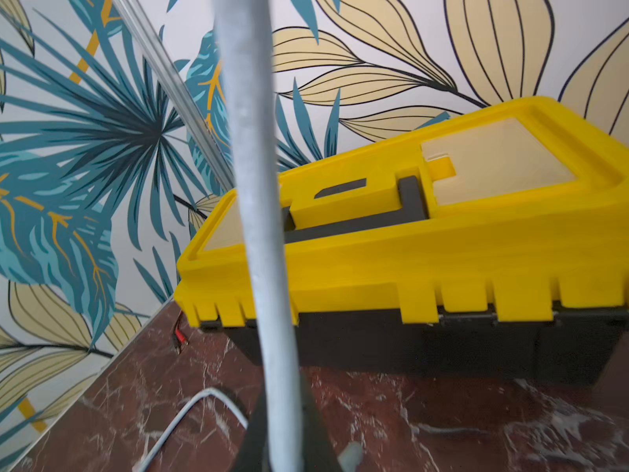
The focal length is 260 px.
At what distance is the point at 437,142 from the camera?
9.73 inches

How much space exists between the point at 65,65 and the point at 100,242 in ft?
1.016

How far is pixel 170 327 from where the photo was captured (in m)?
0.469

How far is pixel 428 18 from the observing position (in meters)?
0.316

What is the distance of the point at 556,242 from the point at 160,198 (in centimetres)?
64.9

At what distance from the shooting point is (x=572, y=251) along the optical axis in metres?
0.154

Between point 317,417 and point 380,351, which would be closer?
point 317,417

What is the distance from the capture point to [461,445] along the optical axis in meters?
0.239

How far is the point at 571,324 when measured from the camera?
0.165 m

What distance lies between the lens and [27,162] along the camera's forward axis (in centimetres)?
39.3

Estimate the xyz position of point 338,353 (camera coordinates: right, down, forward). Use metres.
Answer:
(0.022, 0.113, 0.280)

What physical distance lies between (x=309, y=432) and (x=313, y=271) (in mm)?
137

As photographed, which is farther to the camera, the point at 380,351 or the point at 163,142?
the point at 163,142

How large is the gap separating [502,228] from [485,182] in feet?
0.142

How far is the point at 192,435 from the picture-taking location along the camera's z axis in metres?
0.309

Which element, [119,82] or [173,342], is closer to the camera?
[173,342]

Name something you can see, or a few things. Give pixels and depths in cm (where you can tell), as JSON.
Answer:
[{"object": "grey-white cord", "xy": [259, 203]}, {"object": "yellow toolbox", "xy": [442, 245], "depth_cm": 17.0}]

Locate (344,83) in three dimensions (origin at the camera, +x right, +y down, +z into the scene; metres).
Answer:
(0.043, -0.214, 0.405)
